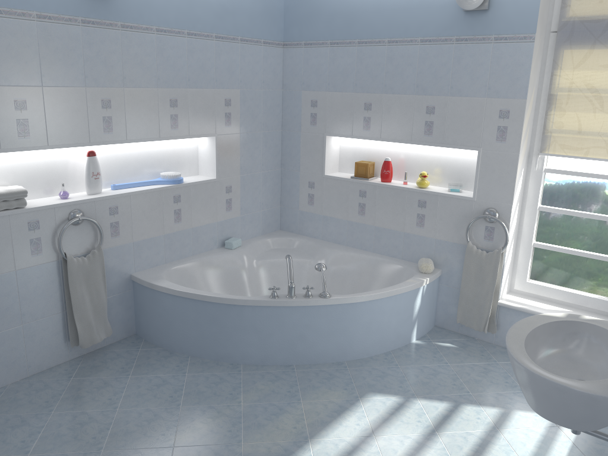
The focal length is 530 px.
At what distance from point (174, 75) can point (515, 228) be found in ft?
8.30

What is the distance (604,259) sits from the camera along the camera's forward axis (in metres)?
3.33

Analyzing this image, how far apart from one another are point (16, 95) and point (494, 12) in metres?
2.82

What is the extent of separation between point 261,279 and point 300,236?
60 centimetres

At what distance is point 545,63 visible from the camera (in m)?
3.34

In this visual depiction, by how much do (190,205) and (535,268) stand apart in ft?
8.10

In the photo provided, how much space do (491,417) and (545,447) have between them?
306 mm

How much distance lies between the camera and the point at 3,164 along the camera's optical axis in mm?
2975

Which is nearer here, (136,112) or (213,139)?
(136,112)

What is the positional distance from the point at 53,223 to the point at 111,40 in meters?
1.14

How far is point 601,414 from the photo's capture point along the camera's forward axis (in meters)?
1.62

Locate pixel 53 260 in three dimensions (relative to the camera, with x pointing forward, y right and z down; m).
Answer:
(3.11, -1.48, 0.19)

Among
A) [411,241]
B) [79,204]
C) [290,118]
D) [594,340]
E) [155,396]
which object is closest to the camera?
[594,340]

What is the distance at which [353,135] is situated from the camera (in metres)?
4.07

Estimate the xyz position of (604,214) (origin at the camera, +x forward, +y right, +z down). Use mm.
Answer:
(3289, 1875, -87)

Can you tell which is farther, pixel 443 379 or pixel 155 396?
pixel 443 379

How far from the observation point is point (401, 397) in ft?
9.91

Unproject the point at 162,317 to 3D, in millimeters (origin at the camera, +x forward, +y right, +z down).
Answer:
(3442, -922, 588)

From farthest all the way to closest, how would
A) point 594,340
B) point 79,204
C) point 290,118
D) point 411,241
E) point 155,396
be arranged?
point 290,118
point 411,241
point 79,204
point 155,396
point 594,340

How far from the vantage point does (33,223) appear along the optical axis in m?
2.98

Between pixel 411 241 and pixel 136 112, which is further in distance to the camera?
pixel 411 241

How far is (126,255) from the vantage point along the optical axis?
350 centimetres

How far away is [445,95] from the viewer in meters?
3.56
